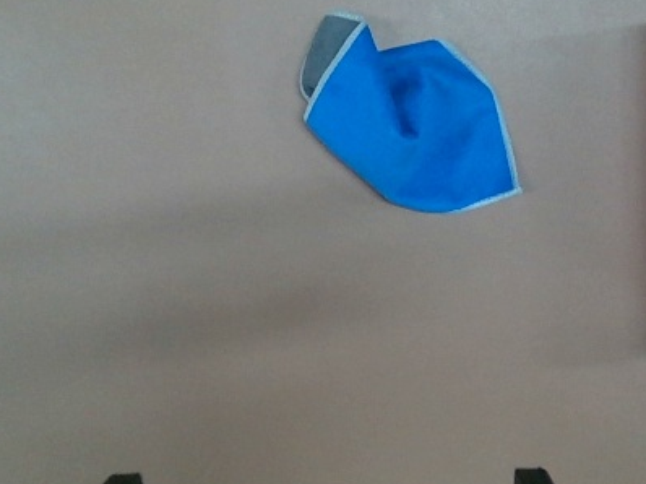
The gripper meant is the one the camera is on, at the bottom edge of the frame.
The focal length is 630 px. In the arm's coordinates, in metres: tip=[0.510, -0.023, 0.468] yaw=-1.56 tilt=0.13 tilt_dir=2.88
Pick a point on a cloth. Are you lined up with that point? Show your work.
Cloth: pixel (411, 129)
Going straight down, the gripper lands at: (373, 198)
Error right in the image ≈ 0.035 m
Error up in the image ≈ 0.070 m
Image right, in the arm's axes = (cos(yaw), sin(yaw)) = (cos(-1.56), sin(-1.56)) = (0.011, -1.000)
Image up, in the arm's axes = (-sin(yaw), cos(yaw)) = (1.000, 0.011)
Move = error right × image right + error up × image up = 0.035 × (0.011, -1.000) + 0.070 × (1.000, 0.011) = (0.070, -0.034) m
Goal = tip + move = (0.510, -0.023) + (0.070, -0.034) = (0.580, -0.057) m
Length of the move = √(0.070² + (-0.034)²) = 0.078 m
Lined up (within 0.02 m)? 0.078 ≥ 0.02, so no
